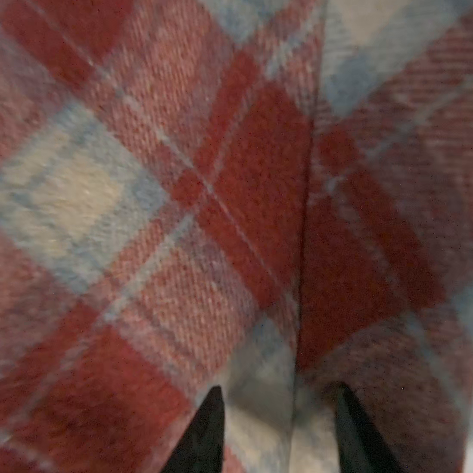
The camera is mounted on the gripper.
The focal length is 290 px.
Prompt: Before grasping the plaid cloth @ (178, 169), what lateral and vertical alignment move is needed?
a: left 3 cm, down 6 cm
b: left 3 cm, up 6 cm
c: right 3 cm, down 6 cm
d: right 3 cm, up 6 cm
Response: b: left 3 cm, up 6 cm

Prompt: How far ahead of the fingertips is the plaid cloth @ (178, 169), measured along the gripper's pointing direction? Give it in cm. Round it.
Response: 3 cm

